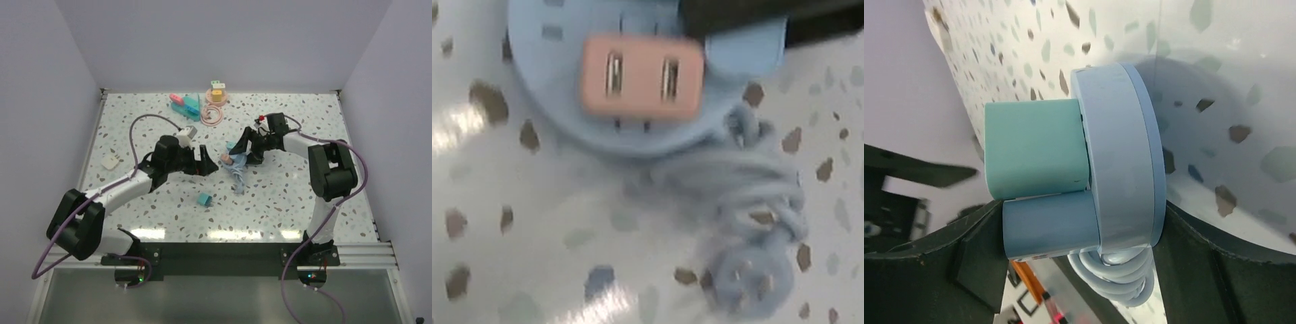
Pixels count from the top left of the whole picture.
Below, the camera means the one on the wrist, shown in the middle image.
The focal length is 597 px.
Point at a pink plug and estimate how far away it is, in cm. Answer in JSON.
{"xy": [640, 78], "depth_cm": 18.9}
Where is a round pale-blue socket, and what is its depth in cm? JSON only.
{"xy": [544, 23], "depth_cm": 22.2}
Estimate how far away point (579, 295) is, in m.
0.26
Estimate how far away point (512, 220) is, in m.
0.24
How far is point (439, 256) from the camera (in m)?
0.23
